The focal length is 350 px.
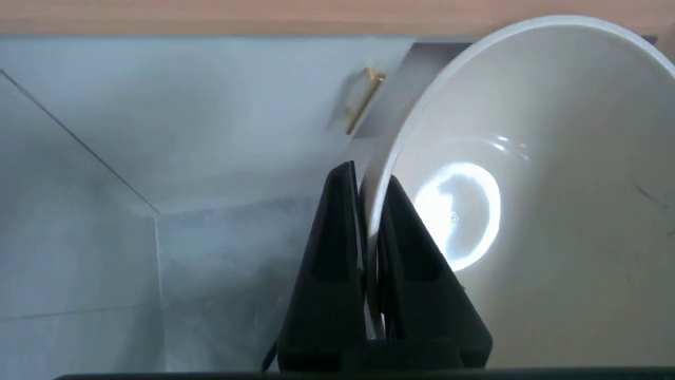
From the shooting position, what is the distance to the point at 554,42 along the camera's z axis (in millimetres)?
115

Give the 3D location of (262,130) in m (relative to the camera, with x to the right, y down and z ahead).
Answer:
(-0.109, -0.093, 0.494)

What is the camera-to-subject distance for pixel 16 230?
1.084 feet

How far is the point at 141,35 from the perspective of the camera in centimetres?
26.2

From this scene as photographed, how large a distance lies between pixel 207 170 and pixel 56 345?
0.329 meters

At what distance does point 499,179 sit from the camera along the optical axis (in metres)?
0.165

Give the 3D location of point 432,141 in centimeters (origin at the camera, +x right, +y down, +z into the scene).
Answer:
(4.2, -2.3, 14.9)

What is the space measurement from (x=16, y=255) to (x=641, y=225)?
48.6 centimetres

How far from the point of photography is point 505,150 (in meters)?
0.161

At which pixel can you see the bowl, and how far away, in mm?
[527,211], 168 mm

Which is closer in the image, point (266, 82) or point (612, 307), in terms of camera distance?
point (612, 307)

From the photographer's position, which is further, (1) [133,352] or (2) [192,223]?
(2) [192,223]

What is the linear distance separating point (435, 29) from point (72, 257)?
517 mm

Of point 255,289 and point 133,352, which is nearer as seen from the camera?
point 133,352

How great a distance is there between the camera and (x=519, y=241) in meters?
0.169

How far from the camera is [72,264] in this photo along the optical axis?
44.6 cm

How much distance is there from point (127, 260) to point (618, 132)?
76.5 cm

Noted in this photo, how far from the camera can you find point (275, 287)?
0.951 m
